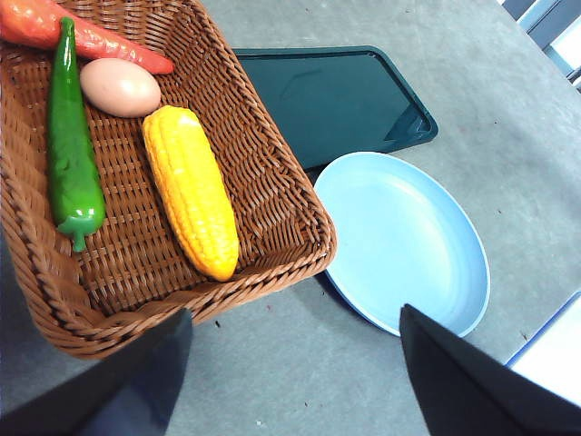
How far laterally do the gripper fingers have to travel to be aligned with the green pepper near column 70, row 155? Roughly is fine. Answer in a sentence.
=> Centering the tool tip on the green pepper near column 70, row 155 calls for a sideways translation of 153mm to the left.
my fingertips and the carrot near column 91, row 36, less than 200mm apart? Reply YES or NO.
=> NO
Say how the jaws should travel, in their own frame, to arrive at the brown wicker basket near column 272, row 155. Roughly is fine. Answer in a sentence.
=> For the jaws to reach the brown wicker basket near column 272, row 155, they need to travel 21mm to the left, 2mm up and 227mm forward.
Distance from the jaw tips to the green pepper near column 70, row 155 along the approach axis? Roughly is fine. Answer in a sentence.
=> Ignoring sideways offset, the green pepper near column 70, row 155 is ahead of the fingertips along the gripper's axis by 171mm.
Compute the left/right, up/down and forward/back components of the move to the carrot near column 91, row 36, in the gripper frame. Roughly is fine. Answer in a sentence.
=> In the end effector's own frame, reaching the carrot near column 91, row 36 takes a move of 161mm to the left, 91mm up and 245mm forward.
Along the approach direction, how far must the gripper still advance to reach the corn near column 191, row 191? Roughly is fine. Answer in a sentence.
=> In the pointing direction, the distance still to close between the jaws and the corn near column 191, row 191 is 168mm.
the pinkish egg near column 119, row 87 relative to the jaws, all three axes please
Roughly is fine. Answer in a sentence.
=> To touch the pinkish egg near column 119, row 87, the robot must shift its gripper 136mm to the left, 54mm up and 225mm forward.
